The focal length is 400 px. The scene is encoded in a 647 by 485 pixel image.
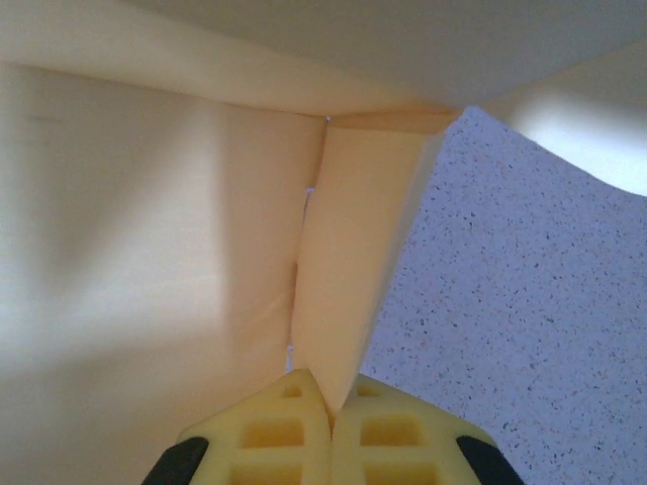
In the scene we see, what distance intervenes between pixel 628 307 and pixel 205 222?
408 mm

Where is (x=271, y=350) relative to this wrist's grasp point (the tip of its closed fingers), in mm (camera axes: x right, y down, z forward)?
(-15, -7, 11)

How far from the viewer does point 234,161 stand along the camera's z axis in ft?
0.287

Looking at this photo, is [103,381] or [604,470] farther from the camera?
[604,470]

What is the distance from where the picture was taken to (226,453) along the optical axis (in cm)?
6.0

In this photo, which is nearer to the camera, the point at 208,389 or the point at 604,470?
the point at 208,389

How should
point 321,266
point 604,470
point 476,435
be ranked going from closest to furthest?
point 476,435, point 321,266, point 604,470

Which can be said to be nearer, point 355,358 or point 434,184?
point 355,358

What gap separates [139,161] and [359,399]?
6.6 centimetres

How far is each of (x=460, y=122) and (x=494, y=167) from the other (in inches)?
2.00

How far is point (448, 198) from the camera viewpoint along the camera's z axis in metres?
0.331

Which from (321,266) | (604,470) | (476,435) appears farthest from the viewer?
(604,470)

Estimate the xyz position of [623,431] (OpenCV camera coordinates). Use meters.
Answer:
(0.243, 0.151, 0.319)

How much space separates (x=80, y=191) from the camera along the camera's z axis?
8.2 cm

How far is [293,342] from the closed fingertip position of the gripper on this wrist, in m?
0.017

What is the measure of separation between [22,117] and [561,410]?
37.1 centimetres

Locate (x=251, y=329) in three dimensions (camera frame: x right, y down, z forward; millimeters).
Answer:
(-19, 21, 101)

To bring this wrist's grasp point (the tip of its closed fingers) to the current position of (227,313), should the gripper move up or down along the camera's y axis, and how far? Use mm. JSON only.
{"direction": "up", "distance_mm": 18}

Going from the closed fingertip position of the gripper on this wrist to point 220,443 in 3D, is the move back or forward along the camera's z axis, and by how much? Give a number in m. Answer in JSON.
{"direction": "back", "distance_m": 0.030}

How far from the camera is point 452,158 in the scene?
1.126 ft

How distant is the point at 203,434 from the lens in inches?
2.55

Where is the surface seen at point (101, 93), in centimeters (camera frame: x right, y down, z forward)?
(-4.3, -3.0, 7.6)

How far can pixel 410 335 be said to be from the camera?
11.37 inches

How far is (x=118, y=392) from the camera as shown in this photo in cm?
9.9

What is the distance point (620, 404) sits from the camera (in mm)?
326

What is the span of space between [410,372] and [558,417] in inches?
5.17

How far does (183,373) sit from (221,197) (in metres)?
0.047
